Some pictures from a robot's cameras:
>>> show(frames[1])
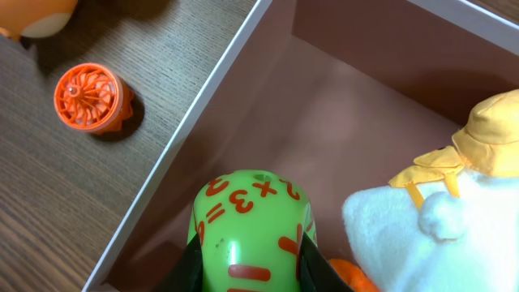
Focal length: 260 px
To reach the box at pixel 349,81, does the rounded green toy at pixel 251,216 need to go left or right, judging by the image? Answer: right
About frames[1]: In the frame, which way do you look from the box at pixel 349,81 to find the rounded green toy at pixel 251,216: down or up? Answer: down
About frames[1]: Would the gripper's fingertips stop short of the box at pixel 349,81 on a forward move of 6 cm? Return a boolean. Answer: true
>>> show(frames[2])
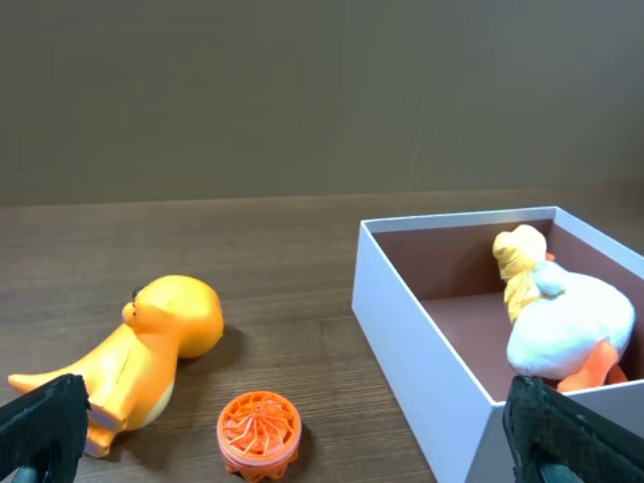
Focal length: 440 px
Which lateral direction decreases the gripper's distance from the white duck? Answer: right
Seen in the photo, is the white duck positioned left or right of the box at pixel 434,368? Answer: right
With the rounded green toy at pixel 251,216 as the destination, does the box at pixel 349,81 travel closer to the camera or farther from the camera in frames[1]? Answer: closer
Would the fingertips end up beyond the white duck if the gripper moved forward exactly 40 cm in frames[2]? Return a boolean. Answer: true
